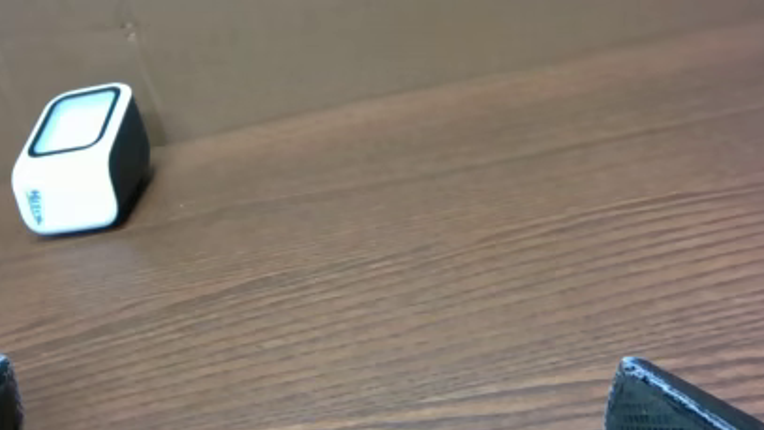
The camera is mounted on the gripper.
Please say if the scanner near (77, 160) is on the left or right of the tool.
Left

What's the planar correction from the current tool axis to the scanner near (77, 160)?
Left: 19 cm, down: 13 cm

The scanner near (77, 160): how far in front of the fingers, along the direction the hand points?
38 cm

